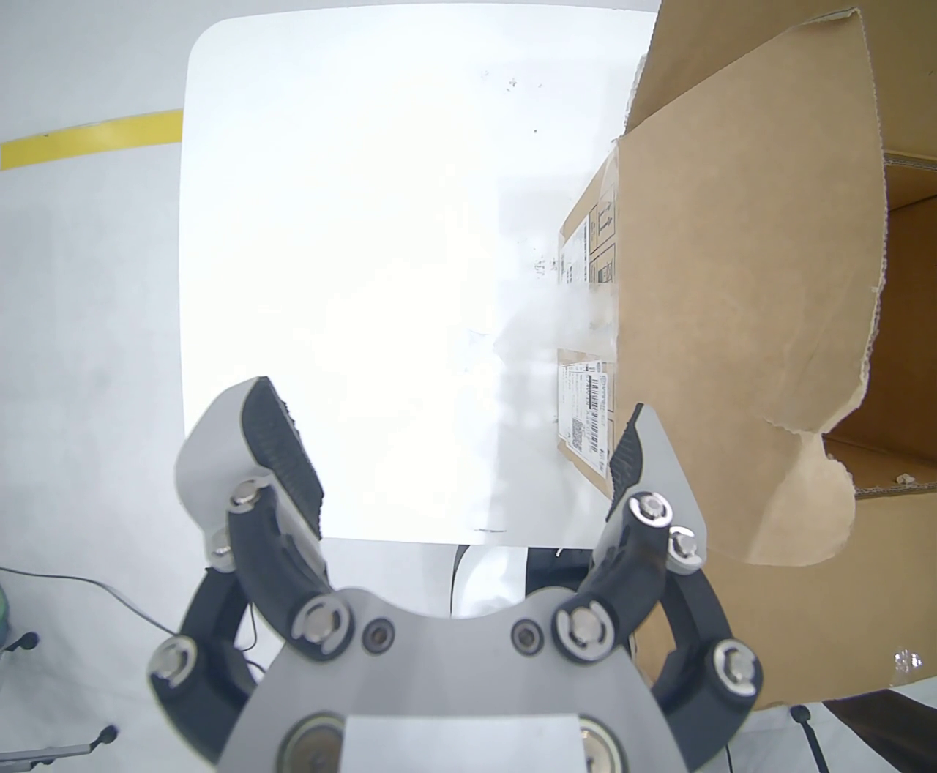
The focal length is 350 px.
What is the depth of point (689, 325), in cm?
17.0
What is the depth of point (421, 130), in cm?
36.6
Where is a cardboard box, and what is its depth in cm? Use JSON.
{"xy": [743, 184], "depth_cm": 14.0}
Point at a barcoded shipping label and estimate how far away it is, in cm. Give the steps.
Location: (583, 385)
Opposite edges: (583, 363), (583, 460)
Span in pixels = 460 - 363 = 97 px
Actual span ≈ 8.2 cm
Distance from the camera = focal length · actual span / span in pixels = 350 · 8.2 / 97 = 29.6 cm
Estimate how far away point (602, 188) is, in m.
0.238
